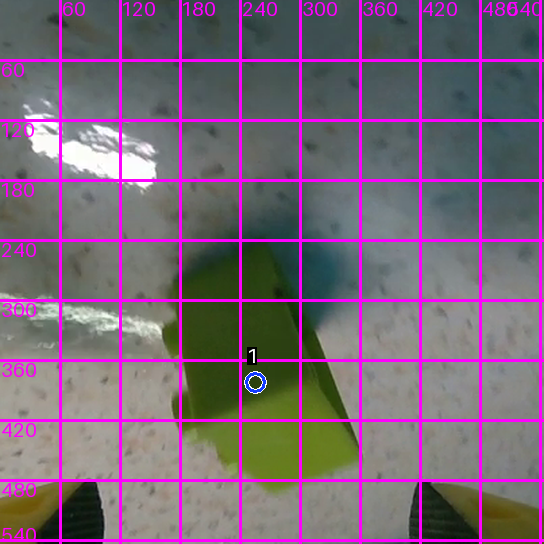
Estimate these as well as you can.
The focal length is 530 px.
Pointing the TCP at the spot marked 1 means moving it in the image up.
